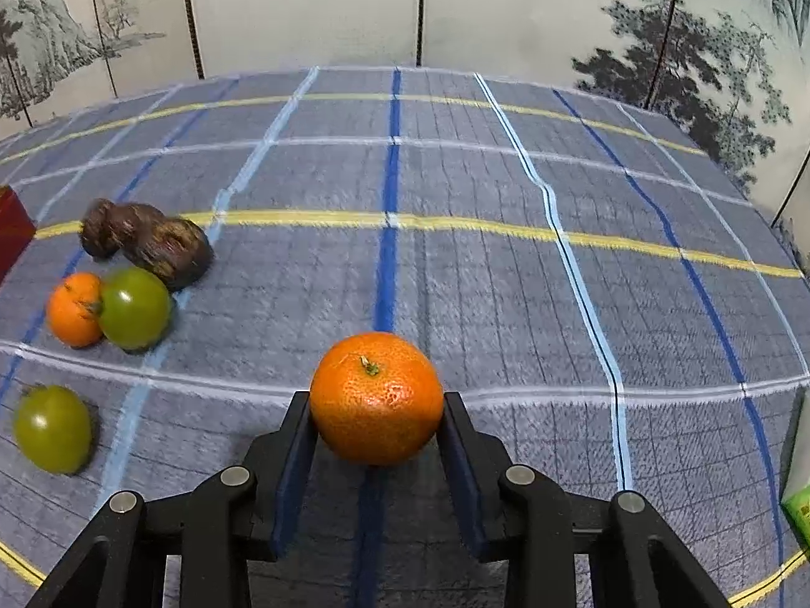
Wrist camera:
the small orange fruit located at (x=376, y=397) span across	0.04 metres
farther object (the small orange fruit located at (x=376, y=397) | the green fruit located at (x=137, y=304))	the green fruit
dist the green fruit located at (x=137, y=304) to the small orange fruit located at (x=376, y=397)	0.11 metres
